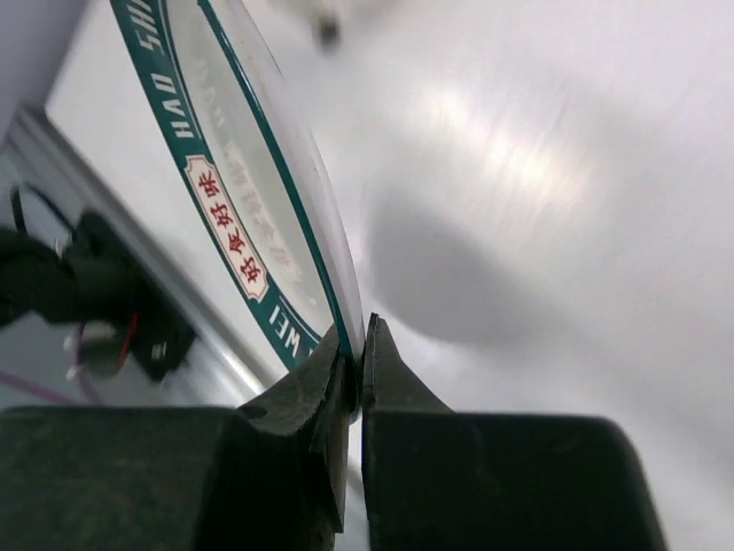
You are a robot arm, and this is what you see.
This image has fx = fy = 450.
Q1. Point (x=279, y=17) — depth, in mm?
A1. It's roughly 380 mm from the lens.

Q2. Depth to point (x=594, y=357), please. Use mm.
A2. It's about 267 mm away.

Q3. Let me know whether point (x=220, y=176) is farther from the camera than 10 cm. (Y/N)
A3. Y.

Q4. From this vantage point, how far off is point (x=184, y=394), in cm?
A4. It's about 41.0 cm away.

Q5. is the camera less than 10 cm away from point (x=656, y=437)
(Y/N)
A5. N.

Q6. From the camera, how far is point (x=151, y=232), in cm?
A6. 44.1 cm from the camera.

